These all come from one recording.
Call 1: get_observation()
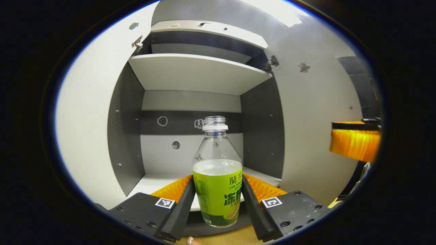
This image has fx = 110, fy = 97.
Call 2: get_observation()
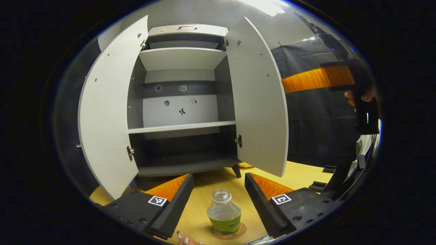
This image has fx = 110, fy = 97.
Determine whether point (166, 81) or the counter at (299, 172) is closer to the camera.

the counter at (299, 172)

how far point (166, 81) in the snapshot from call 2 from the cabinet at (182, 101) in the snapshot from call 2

0.210 m

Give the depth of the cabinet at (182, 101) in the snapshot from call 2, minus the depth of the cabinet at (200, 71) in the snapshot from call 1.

0.327 m

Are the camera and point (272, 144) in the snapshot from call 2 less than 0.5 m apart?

yes

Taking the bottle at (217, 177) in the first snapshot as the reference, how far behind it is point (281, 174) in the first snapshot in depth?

0.193 m

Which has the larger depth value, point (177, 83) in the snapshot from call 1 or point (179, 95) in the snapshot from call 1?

point (179, 95) in the snapshot from call 1

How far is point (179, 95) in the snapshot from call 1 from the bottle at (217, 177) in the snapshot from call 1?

0.459 m

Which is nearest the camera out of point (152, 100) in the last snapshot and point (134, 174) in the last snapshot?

point (134, 174) in the last snapshot

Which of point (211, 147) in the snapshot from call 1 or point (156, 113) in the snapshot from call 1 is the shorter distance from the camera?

point (211, 147) in the snapshot from call 1

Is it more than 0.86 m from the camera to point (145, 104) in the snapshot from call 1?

no

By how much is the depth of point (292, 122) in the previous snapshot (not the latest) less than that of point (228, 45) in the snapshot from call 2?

0.181 m

